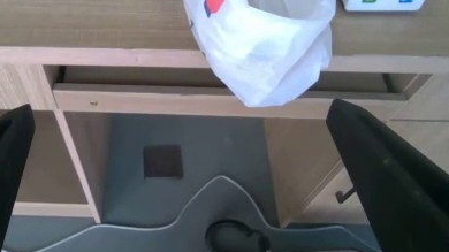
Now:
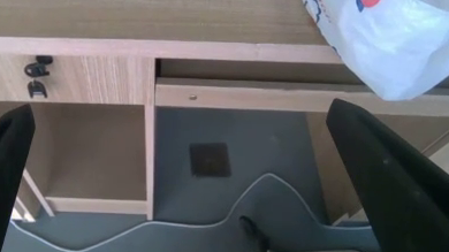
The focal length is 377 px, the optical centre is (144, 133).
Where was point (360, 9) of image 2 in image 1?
[208, 15]
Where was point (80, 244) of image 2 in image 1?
[26, 248]
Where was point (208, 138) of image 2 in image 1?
[162, 140]
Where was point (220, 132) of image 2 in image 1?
[174, 135]
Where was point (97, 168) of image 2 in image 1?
[43, 172]
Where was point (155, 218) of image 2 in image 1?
[104, 221]
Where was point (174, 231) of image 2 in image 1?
[122, 235]
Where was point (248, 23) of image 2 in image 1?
[130, 28]
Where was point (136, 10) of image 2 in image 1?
[18, 17]
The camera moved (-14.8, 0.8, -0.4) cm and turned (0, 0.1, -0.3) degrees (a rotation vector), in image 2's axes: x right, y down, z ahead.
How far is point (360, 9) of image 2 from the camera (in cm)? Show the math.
Match in image 1: (208, 15)
Lens distortion: small
Without the rotation = (208, 15) rotated by (0, -0.1, 0.3) degrees = (208, 15)
Disparity in x = 208 - 360 = -152 px
Pixels from centre = 208 - 144 = 64 px
Depth = (focal length · move right - pixels from centre · move ahead) / disparity = (377 · (-14.8) - 64 · (-0.4)) / (-152) = (-5579.6 - (-25.6)) / (-152) = -5554 / (-152) = 36.5 cm
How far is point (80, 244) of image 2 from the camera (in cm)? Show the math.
Match in image 1: (26, 248)
Lens distortion: small
Without the rotation = (26, 248) rotated by (0, -0.1, 0.3) degrees = (25, 247)
Disparity in x = 25 - 80 = -55 px
Pixels from centre = 25 - 144 = -119 px
Depth = (focal length · move right - pixels from centre · move ahead) / disparity = (377 · (-14.8) - (-119) · (-0.4)) / (-55) = (-5579.6 - 47.6) / (-55) = -5627.2 / (-55) = 102.3 cm
